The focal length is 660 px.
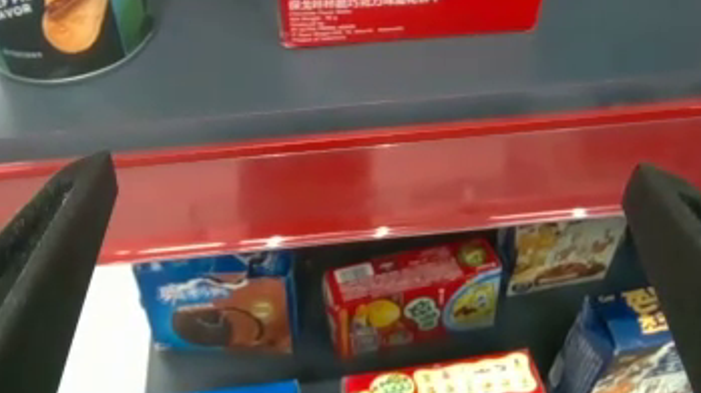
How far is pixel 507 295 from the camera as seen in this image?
2.078 feet

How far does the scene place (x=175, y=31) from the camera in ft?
0.84

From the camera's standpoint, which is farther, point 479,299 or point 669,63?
point 479,299

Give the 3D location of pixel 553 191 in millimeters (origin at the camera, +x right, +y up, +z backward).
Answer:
(71, 1, -237)

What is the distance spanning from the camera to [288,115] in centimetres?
22.6

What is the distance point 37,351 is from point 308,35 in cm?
17.8

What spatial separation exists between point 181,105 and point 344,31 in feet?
0.21

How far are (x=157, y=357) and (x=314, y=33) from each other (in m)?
0.43

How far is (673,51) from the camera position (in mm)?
244

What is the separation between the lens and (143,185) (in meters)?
0.22

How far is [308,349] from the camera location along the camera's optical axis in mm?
597

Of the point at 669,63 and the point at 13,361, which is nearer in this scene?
the point at 13,361

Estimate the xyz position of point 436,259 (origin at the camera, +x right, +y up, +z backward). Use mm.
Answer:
(73, -55, -569)

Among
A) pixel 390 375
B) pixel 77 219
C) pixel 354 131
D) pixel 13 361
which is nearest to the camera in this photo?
pixel 13 361

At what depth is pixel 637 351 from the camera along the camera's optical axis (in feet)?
1.49

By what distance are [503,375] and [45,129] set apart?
0.39 metres

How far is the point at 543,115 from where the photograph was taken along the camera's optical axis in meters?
0.23

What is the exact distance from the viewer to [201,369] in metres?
0.58

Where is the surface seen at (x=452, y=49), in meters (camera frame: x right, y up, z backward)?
(0.037, 0.054, -0.247)

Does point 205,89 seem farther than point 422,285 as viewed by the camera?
No

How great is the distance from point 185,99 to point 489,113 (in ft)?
0.35

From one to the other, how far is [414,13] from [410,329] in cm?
39.2

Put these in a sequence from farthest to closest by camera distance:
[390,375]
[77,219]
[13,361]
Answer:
[390,375], [77,219], [13,361]
